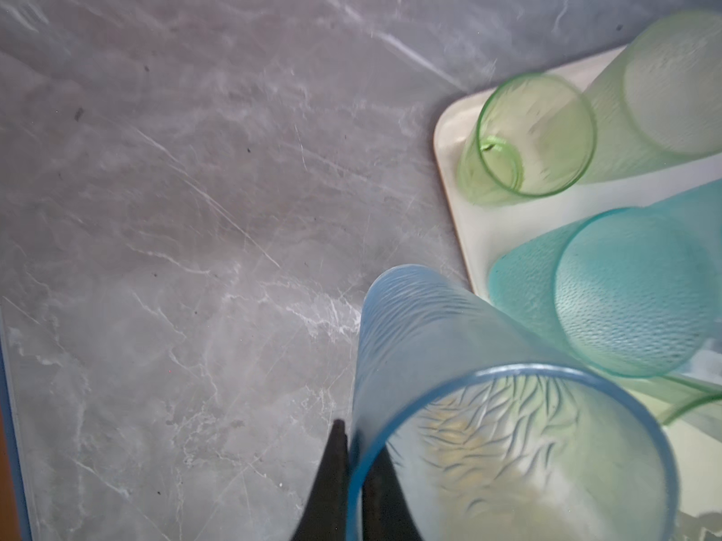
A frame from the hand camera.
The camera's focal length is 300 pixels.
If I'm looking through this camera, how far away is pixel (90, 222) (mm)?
287 millimetres

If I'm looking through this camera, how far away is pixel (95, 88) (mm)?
289 millimetres

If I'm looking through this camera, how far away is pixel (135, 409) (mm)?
283 millimetres

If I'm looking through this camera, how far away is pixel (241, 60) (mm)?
283 millimetres

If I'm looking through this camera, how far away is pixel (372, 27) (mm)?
278 millimetres

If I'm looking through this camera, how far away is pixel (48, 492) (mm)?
287 millimetres

